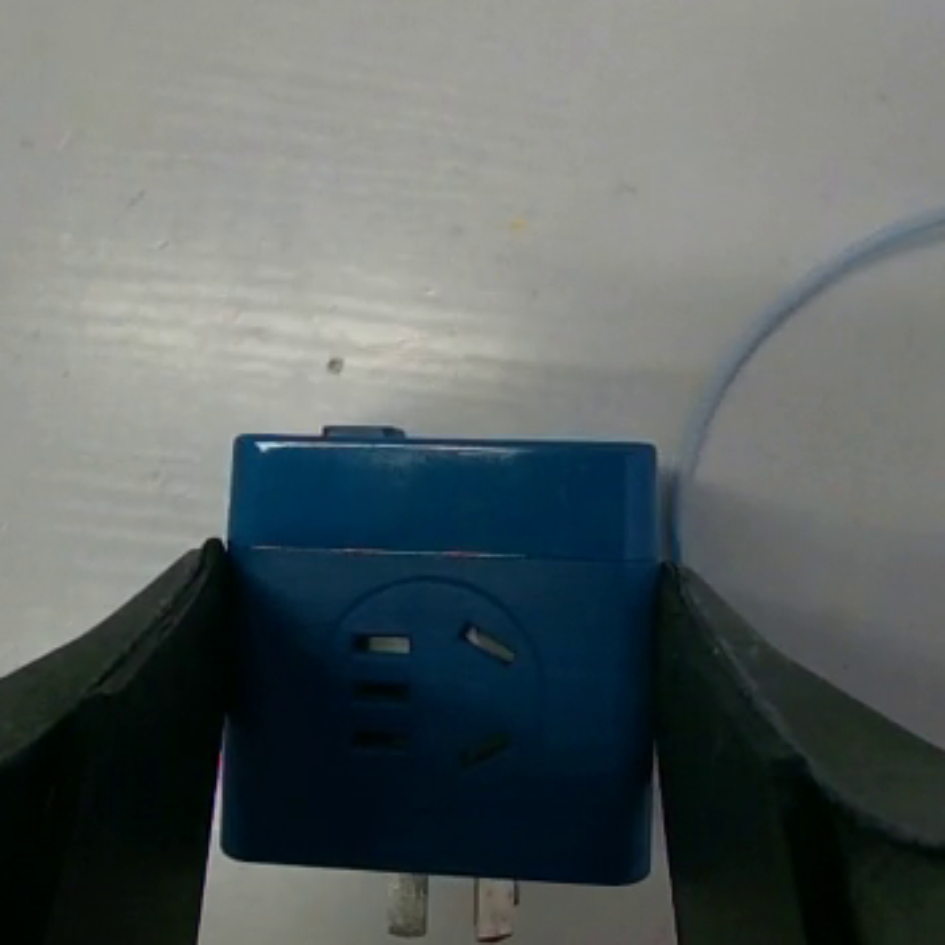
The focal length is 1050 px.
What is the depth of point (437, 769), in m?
0.131
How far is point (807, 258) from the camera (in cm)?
19.3
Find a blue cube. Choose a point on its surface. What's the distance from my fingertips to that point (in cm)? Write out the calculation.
Where the fingertips would meet: pixel (454, 586), depth ≈ 14.9 cm
Blue cube: pixel (437, 716), depth ≈ 13.2 cm
Forward = object depth − fingertip depth = 13.2 − 14.9 = -1.7 cm
Right of the fingertips ≈ -0.2 cm
Down from the fingertips ≈ 1.4 cm
Total distance = √(forward² + right² + down²) = √((-1.7)² + (-0.2)² + 1.4²) = 2.2 cm
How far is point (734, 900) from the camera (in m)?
0.090
